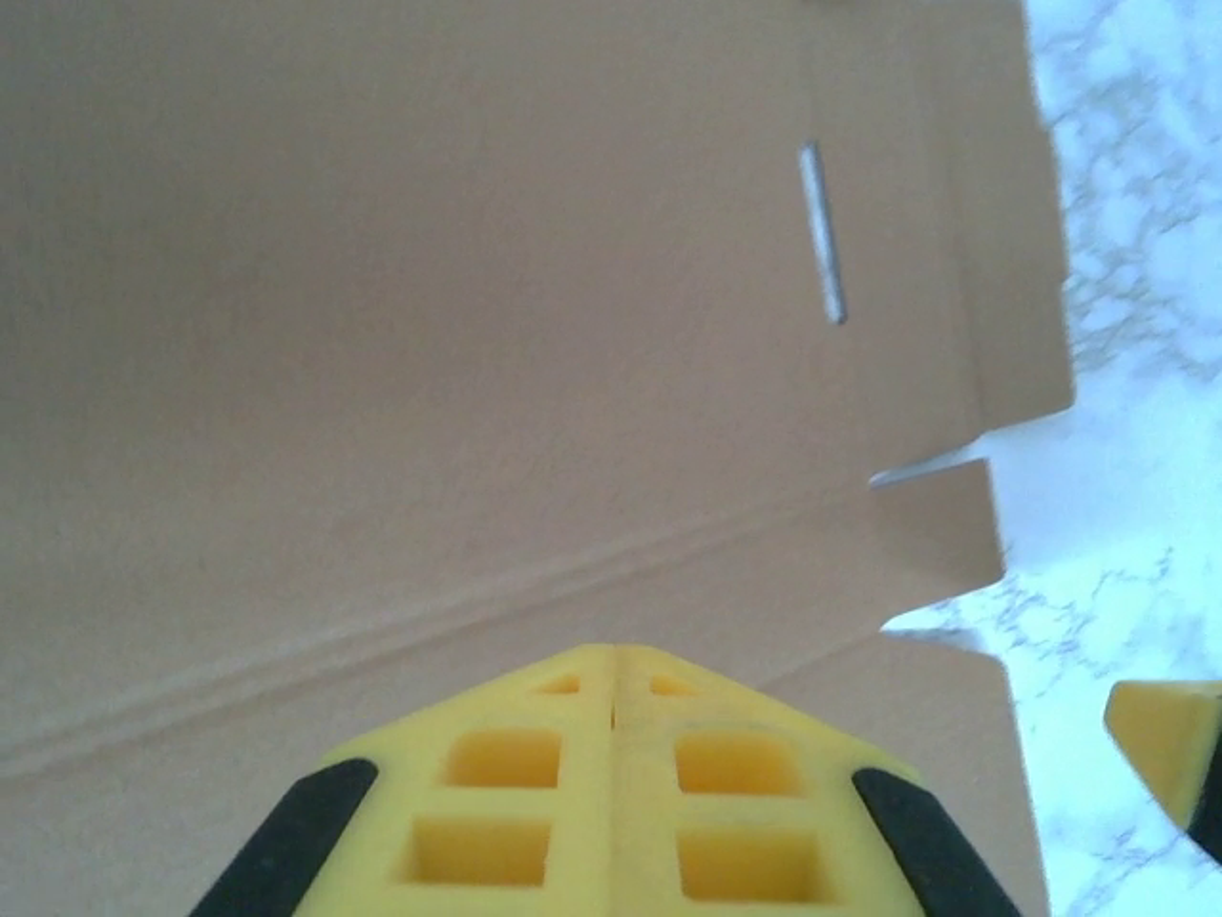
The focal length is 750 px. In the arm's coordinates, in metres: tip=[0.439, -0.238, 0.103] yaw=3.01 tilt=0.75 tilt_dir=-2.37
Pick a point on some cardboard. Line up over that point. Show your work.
Cardboard: at (426, 371)
Going straight down, the gripper lands at: (420, 597)
Gap right in the image ≈ 0.000 m
Gap up in the image ≈ 0.053 m
Image right, in the arm's axes = (cos(yaw), sin(yaw)) = (cos(3.01), sin(3.01)) = (-0.991, 0.131)
Image up, in the arm's axes = (-sin(yaw), cos(yaw)) = (-0.131, -0.991)
Move = gap right * image right + gap up * image up = 0.000 * (-0.991, 0.131) + 0.053 * (-0.131, -0.991) = (-0.007, -0.053) m
New position = tip + move = (0.439, -0.238) + (-0.007, -0.053) = (0.432, -0.291) m
Distance to move = sqrt((-0.007)^2 + (-0.053)^2) = 0.053 m
Lined up to begin with (within 0.02 m)? 0.053 >= 0.02, so no
